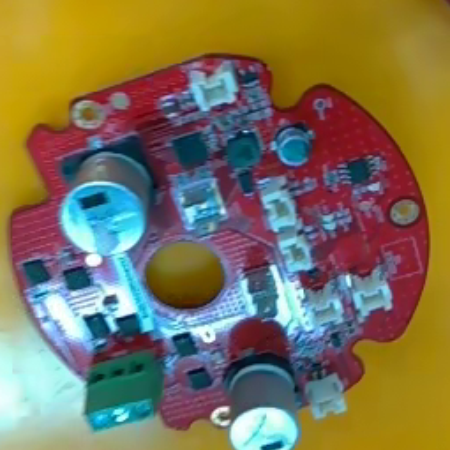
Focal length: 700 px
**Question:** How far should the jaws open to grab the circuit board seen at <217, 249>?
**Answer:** Side to side, the width of the circuit board seen at <217, 249> is about 3.6 in.

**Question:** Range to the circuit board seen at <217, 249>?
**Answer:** Relative to the camera, the circuit board seen at <217, 249> sits at a depth of 6.0 in.

